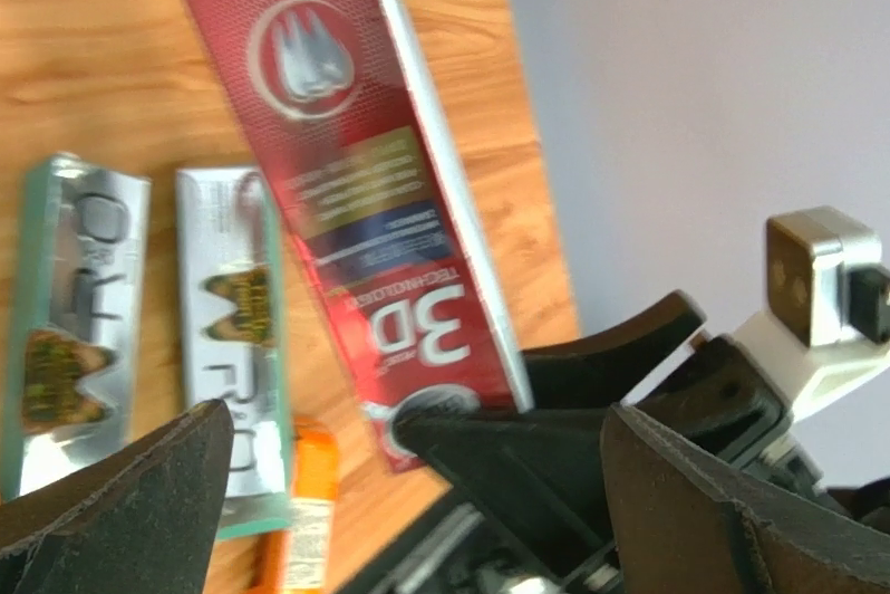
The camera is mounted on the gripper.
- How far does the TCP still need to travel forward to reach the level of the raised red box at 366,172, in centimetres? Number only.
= 10.0
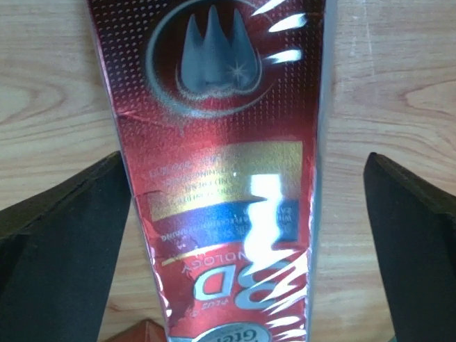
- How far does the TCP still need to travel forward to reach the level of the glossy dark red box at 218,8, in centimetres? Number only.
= 0.6
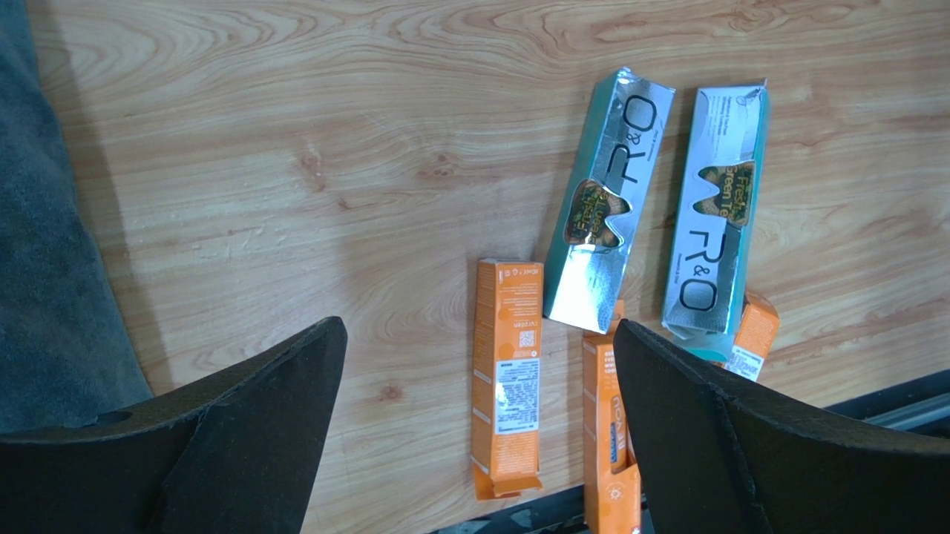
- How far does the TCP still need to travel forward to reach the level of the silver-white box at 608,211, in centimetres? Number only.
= 17.3
